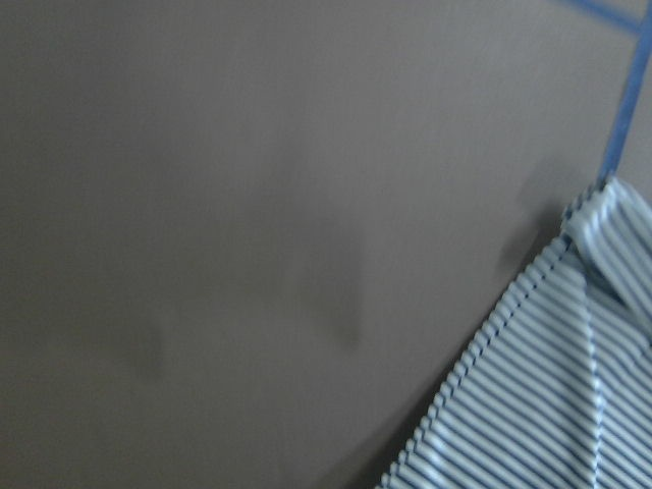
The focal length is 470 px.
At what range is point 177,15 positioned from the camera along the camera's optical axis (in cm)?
21.1

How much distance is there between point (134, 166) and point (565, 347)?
0.720ft

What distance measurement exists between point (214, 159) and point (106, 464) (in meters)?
0.139

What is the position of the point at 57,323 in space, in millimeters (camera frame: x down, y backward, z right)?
(32, -198, -113)

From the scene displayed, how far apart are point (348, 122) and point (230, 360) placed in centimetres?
12.2

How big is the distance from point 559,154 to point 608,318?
0.284 ft

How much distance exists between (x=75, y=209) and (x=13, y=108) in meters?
0.049

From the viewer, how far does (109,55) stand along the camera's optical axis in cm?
20.4

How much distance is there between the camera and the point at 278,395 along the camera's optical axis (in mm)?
215

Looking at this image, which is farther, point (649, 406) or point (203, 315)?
point (649, 406)

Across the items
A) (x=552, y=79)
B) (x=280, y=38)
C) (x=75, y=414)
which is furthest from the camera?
(x=552, y=79)

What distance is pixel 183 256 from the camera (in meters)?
0.208

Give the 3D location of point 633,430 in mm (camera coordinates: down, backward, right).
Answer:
(91, -235, 153)

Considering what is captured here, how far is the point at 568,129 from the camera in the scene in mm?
244

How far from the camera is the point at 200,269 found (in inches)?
8.23

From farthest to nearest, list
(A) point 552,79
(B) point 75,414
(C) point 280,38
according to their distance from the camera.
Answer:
(A) point 552,79 > (C) point 280,38 > (B) point 75,414

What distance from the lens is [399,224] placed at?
0.227 metres

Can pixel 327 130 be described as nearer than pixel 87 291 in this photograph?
No

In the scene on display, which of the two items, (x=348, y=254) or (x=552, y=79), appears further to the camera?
(x=552, y=79)

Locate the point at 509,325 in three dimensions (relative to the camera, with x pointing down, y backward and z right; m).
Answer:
(0.038, -0.232, 0.090)

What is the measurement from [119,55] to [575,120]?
0.223 metres

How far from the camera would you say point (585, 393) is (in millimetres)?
231

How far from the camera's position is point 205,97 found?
21.1 centimetres
